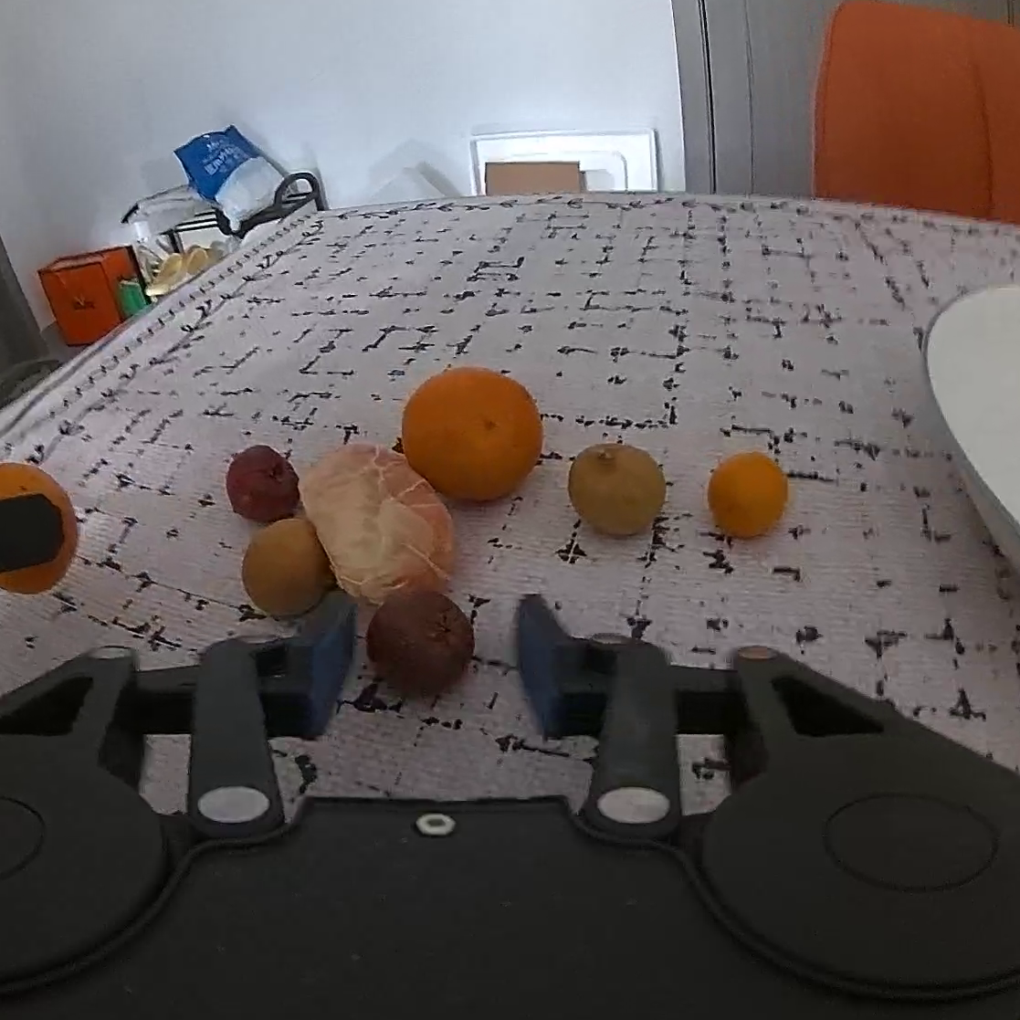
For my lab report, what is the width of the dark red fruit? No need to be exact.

Roughly 3 centimetres

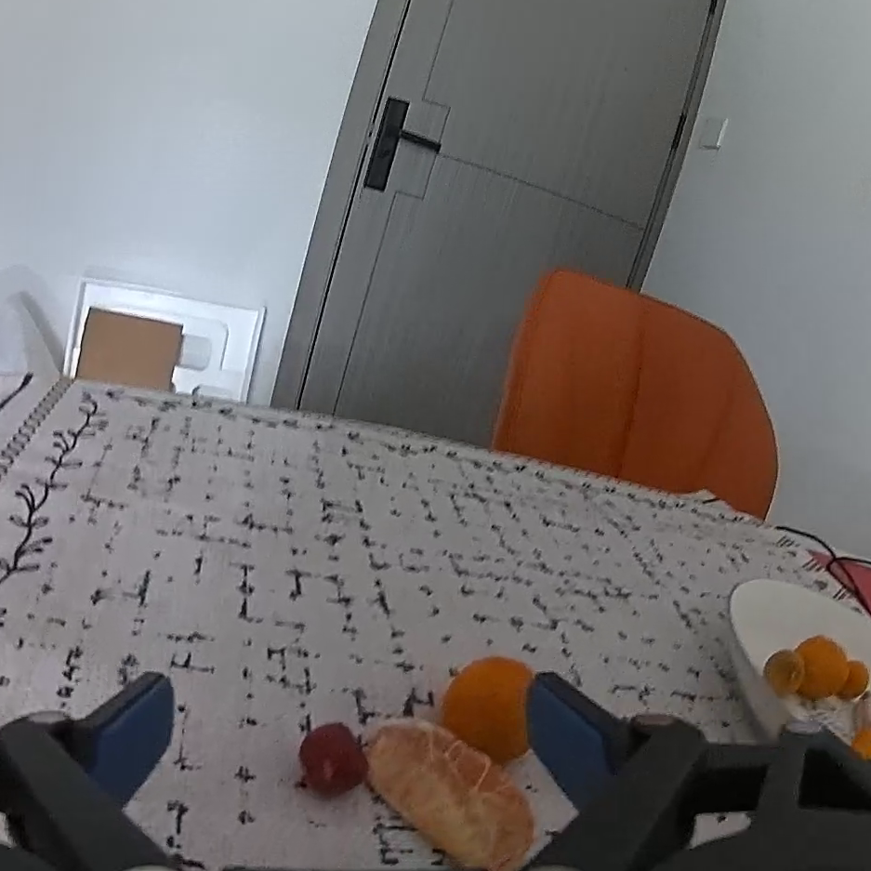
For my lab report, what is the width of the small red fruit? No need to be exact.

Roughly 2 centimetres

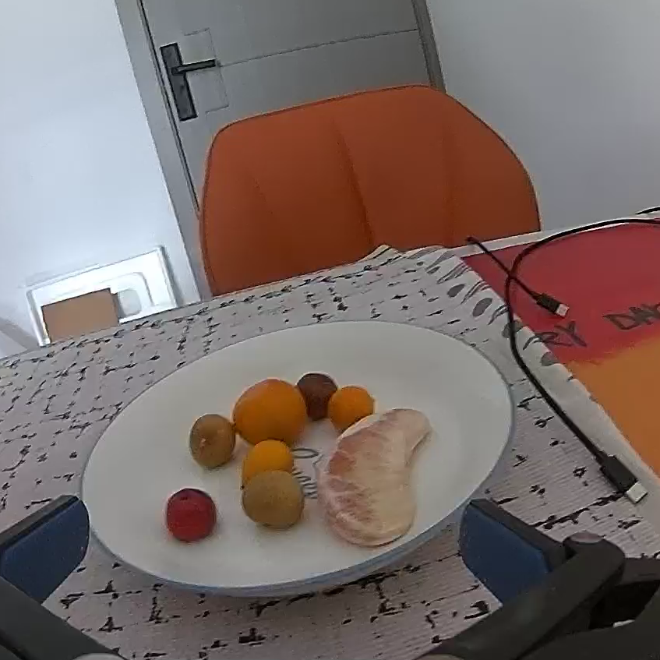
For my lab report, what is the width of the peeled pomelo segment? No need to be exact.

Roughly 4 centimetres

